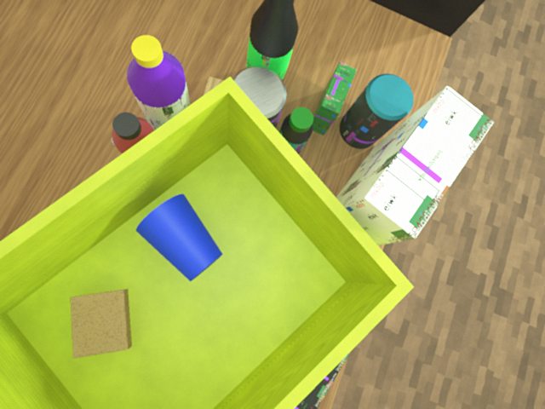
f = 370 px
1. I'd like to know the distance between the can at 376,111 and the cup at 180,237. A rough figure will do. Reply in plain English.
Looks like 30 centimetres.
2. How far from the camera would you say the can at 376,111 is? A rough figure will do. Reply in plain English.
Roughly 47 centimetres.
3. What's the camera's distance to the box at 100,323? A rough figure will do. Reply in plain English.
47 centimetres.
